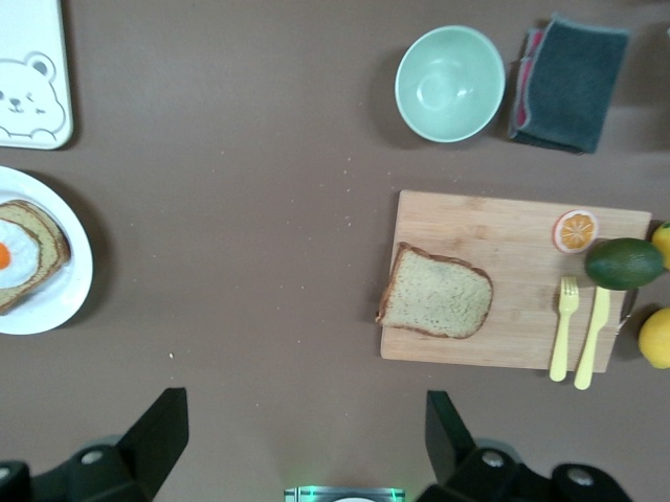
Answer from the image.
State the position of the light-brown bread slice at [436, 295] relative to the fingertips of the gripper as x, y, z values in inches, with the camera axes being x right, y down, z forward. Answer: 5.5, -0.1, 14.5
